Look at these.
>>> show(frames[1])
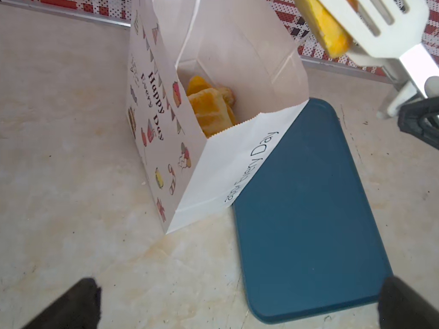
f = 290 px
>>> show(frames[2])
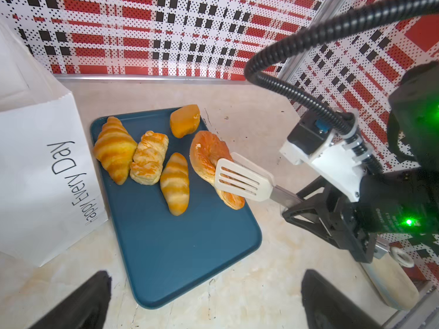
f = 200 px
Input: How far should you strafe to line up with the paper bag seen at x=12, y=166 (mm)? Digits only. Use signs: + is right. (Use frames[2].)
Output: -153
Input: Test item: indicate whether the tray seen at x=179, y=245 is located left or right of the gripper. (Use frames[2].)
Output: left
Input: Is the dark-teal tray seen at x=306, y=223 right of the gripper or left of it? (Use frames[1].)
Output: right
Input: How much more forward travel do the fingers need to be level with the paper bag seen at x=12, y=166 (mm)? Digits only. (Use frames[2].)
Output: 81
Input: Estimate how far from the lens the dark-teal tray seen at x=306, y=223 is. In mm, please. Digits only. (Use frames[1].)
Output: 500
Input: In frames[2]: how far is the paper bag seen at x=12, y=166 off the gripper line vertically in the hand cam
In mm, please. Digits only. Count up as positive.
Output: 20
